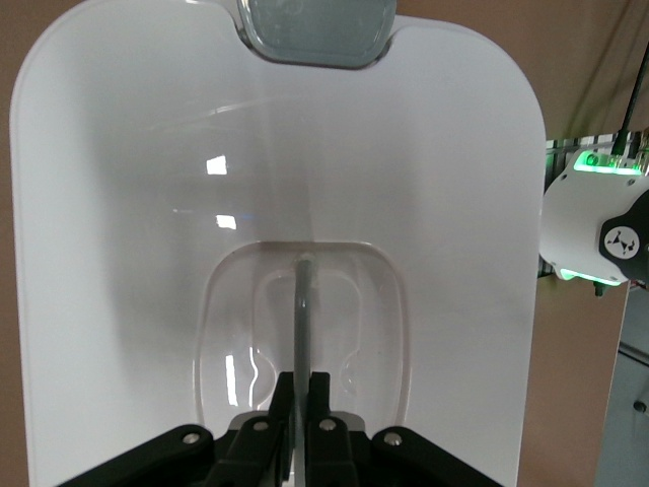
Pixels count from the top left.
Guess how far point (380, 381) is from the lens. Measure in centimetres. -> Its depth is about 19.9 cm.
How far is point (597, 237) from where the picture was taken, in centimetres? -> Point (597, 237) sits about 46.6 cm away.
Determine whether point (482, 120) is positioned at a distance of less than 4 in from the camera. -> No
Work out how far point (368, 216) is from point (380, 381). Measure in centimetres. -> Looks like 8.4 cm.
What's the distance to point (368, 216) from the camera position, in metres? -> 0.188 m from the camera.
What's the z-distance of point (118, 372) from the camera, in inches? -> 6.9 in.
